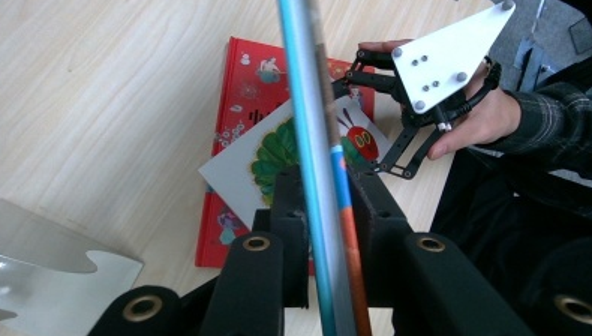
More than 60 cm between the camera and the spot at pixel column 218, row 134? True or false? false
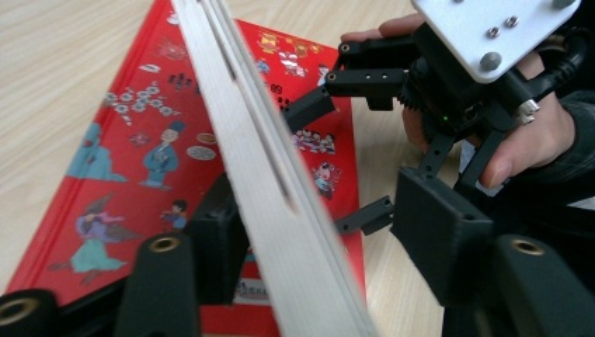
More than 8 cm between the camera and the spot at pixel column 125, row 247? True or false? true
